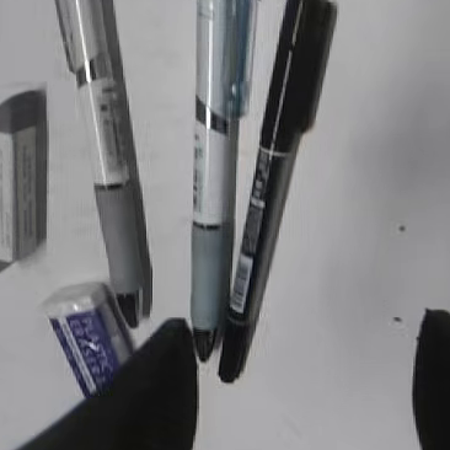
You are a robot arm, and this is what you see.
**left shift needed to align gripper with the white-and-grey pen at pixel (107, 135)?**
yep

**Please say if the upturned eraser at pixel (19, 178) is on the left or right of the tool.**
That's left.

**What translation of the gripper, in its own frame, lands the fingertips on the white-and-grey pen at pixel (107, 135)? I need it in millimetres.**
In the end effector's own frame, reaching the white-and-grey pen at pixel (107, 135) takes a move of 60 mm to the left, 24 mm up and 87 mm forward.

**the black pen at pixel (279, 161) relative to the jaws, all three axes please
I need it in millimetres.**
7 mm to the left, 17 mm up and 80 mm forward, relative to the hand.

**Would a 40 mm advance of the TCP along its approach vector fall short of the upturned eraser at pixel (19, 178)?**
yep

